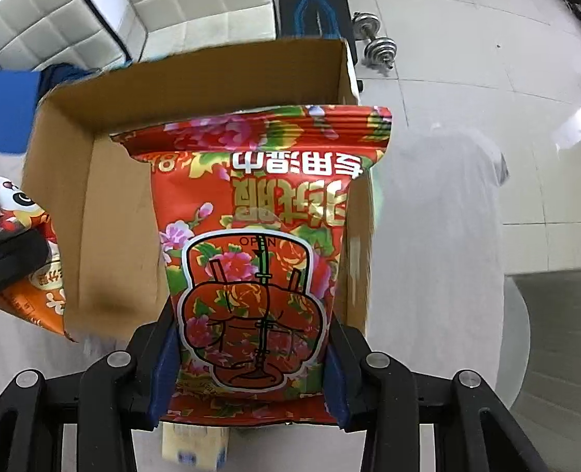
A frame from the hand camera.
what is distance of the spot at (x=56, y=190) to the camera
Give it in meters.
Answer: Around 0.302 meters
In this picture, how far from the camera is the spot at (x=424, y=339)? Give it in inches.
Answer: Around 11.7 inches
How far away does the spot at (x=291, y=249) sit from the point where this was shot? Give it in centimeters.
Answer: Around 8.5 centimeters
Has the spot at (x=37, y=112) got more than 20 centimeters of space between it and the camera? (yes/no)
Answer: Yes
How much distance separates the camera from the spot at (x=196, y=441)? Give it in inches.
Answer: Around 10.4 inches
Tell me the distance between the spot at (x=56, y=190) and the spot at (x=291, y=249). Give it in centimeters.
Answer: Around 35.3 centimeters
